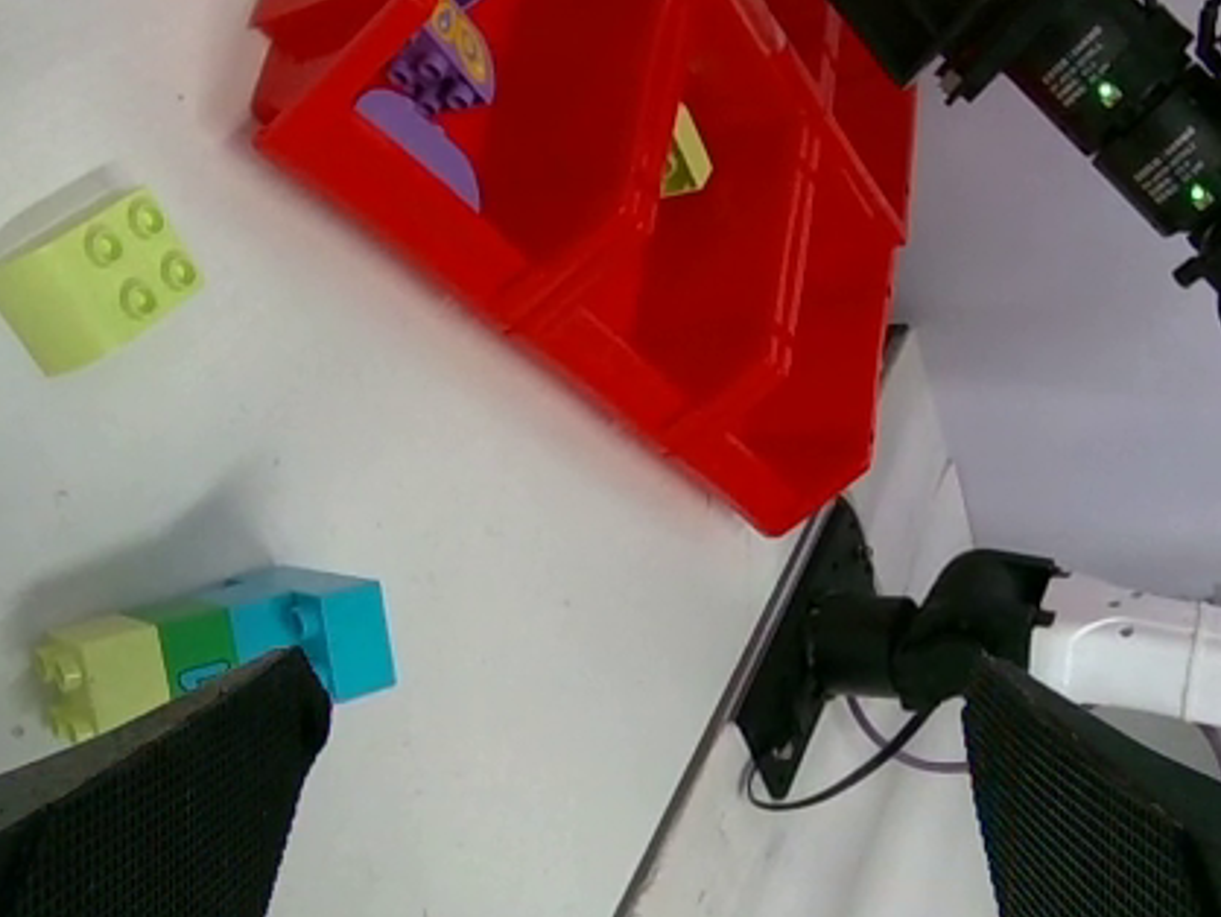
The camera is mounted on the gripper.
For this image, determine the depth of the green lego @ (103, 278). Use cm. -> Close to 30.4cm.
